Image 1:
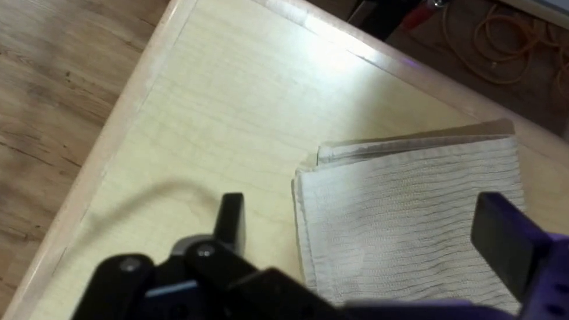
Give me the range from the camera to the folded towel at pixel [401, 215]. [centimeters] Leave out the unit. 34
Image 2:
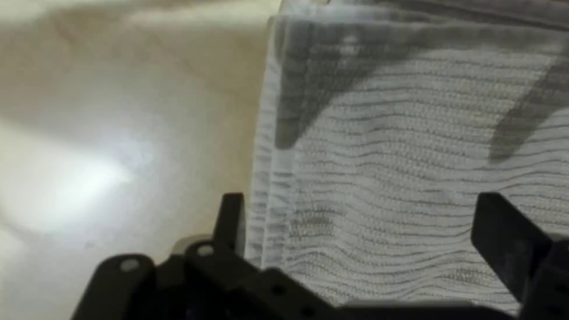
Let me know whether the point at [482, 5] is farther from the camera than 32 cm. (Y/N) N.
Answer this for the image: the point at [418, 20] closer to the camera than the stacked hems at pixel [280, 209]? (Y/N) Y.
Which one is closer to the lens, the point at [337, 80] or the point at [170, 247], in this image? point at [337, 80]
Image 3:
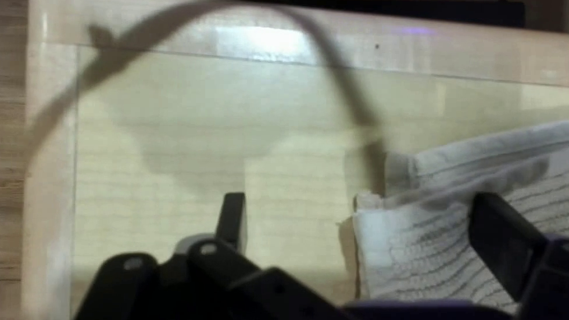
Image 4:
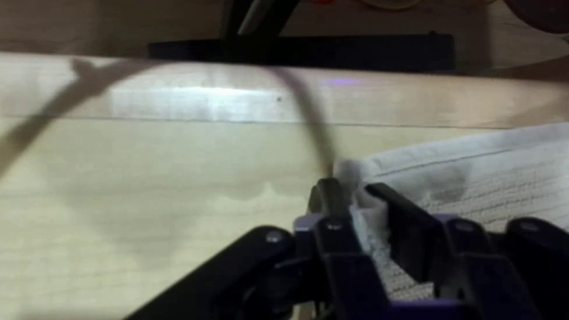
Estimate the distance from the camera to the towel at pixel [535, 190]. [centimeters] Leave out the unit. 18
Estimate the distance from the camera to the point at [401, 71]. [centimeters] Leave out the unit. 101
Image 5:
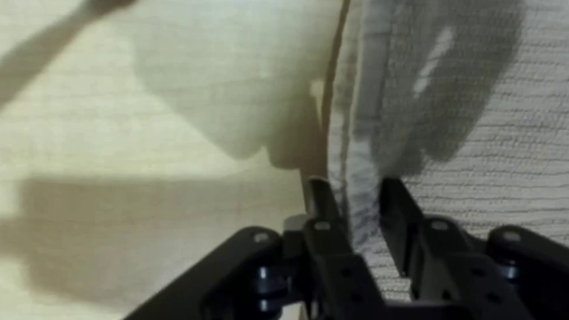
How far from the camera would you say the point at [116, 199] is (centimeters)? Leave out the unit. 16
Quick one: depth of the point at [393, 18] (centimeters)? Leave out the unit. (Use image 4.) 101
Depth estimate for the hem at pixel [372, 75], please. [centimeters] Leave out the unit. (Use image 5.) 15
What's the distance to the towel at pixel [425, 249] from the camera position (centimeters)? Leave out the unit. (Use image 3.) 17
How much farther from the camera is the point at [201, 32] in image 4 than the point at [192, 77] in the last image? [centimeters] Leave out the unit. 76
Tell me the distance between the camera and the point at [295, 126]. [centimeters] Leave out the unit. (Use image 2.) 18
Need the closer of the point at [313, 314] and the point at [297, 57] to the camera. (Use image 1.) point at [313, 314]
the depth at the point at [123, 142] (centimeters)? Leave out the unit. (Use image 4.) 16
